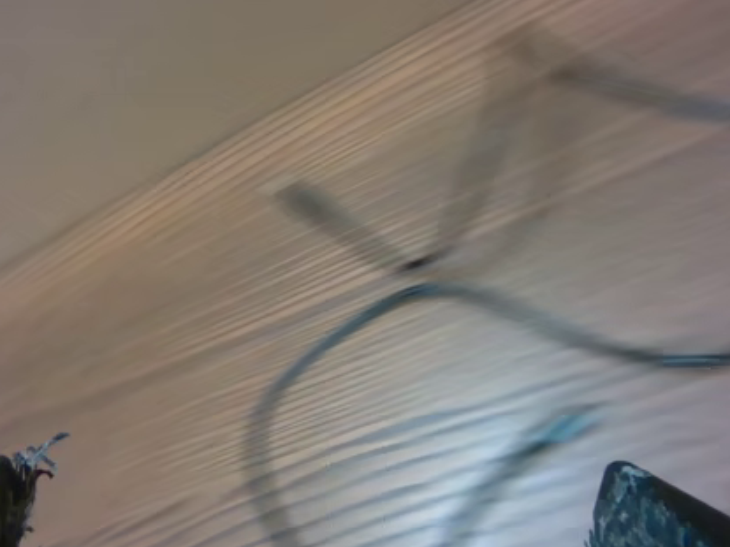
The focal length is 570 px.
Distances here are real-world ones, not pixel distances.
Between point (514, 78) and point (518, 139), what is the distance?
46 millimetres

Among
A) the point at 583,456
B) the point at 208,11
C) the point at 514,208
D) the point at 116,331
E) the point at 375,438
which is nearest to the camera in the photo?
the point at 583,456

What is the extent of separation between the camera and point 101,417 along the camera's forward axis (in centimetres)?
38.3

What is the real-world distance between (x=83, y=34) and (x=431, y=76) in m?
0.225

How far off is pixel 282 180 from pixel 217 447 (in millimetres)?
185

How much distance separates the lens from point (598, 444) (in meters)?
0.264

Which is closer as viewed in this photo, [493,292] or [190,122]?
[493,292]

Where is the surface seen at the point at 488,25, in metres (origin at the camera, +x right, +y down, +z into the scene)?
(0.080, -0.164, 0.384)

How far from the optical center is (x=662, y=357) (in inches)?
10.55

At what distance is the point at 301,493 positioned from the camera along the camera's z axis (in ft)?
1.008

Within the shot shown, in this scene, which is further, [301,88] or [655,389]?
[301,88]

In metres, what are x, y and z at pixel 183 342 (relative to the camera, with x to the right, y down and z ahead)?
(-0.123, 0.047, 0.380)

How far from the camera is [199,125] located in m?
0.428

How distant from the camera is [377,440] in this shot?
303 mm

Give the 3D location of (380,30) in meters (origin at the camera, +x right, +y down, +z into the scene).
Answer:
(0.010, -0.169, 0.399)

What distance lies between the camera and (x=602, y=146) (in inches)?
12.59

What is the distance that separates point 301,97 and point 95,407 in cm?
27.0

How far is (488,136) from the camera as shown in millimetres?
350

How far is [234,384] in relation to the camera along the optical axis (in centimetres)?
35.2

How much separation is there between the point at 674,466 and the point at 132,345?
13.11 inches

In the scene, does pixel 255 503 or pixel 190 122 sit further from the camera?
pixel 190 122

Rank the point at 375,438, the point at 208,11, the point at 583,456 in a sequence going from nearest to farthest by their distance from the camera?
the point at 583,456 < the point at 375,438 < the point at 208,11

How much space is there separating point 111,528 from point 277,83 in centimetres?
32.1
